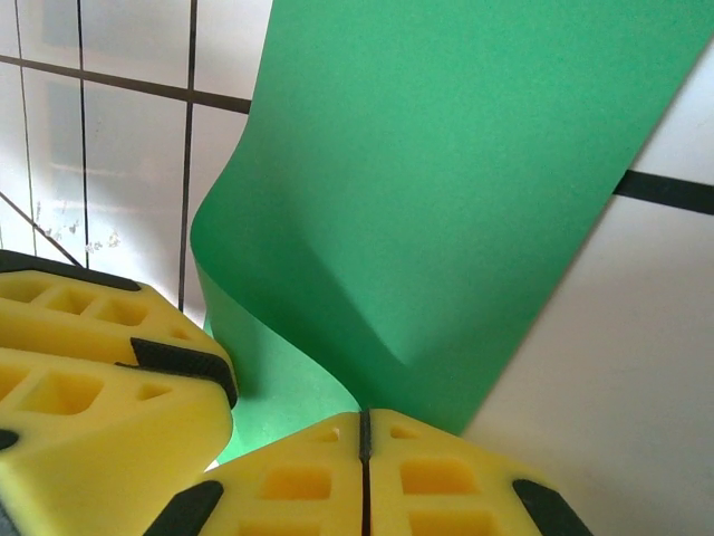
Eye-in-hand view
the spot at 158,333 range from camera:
102 mm.
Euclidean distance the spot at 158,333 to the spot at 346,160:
60 mm.
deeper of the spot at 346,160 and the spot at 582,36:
The spot at 346,160.
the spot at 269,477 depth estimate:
69 mm.
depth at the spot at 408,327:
98 mm.
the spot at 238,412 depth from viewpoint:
125 mm.
